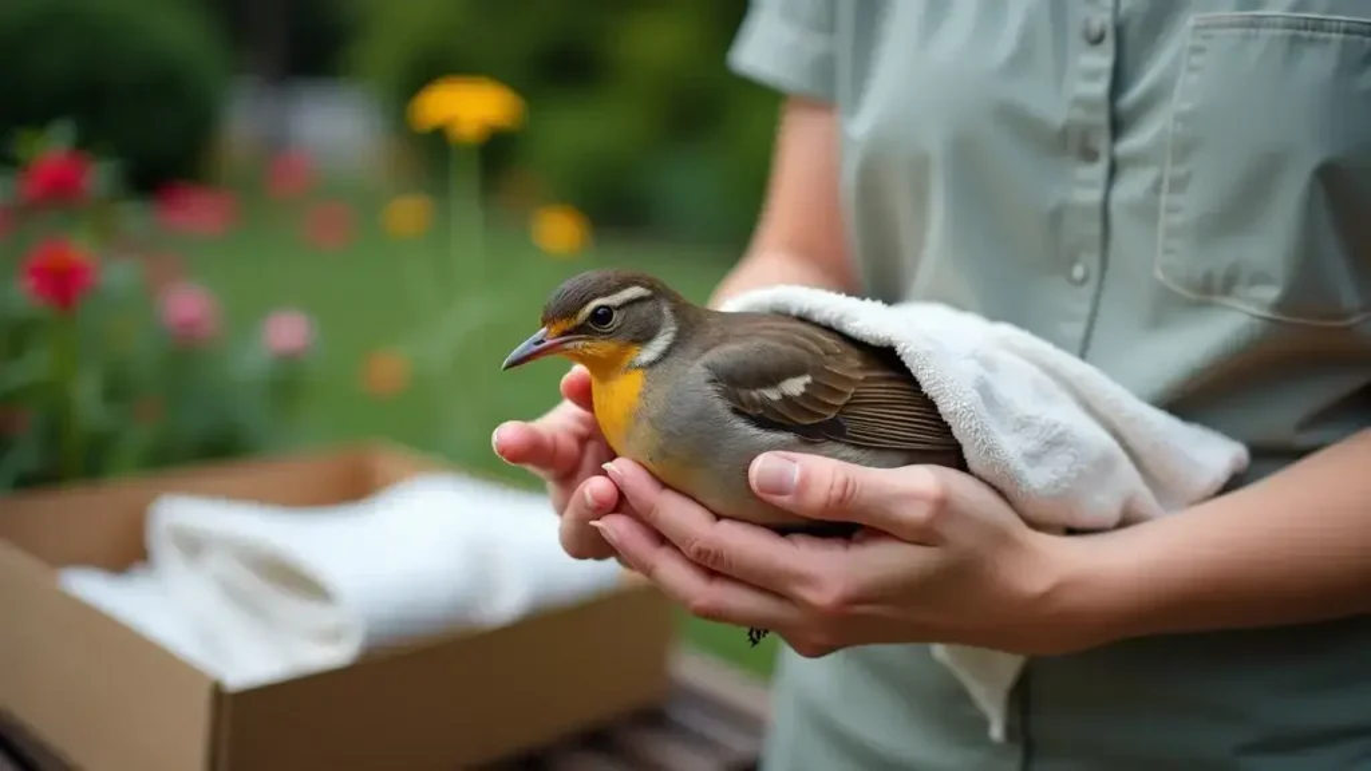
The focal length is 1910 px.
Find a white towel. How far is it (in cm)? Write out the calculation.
Location: (343, 572)
Endpoints: (75, 593), (615, 564)
Apparent size = √((615 - 75)² + (593 - 564)²) = 541 px
True size ≈ 24.9 cm
Distance = focal length · true size / apparent size = 1910 · 24.9 / 541 = 87.9 cm
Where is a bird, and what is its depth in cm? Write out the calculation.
Location: (731, 392)
Endpoints: (533, 335), (961, 462)
Apparent size = √((961 - 533)² + (462 - 335)²) = 446 px
True size ≈ 15.5 cm
Distance = focal length · true size / apparent size = 1910 · 15.5 / 446 = 66.4 cm
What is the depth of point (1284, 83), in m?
0.620
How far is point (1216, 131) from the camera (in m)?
0.633
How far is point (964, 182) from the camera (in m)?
0.689
